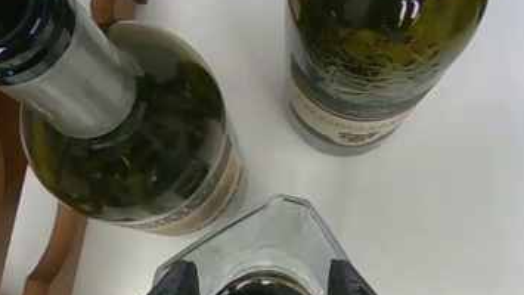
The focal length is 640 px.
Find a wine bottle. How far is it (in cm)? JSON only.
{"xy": [130, 148], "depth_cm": 20.7}
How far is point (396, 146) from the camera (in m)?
0.41
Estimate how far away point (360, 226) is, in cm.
40.8
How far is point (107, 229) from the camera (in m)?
0.41
